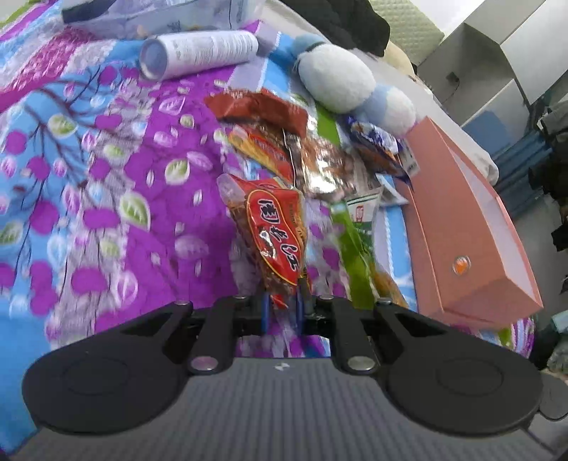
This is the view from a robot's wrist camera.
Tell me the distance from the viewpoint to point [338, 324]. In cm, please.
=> Approx. 8.2 centimeters.
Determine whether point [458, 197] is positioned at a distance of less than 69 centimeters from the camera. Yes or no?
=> Yes.
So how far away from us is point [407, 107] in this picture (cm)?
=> Approx. 40.5 centimeters.
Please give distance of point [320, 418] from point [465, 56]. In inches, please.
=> Approx. 101.8 inches.
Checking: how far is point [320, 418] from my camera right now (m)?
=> Approx. 0.042 meters.
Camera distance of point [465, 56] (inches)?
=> Approx. 59.9 inches.
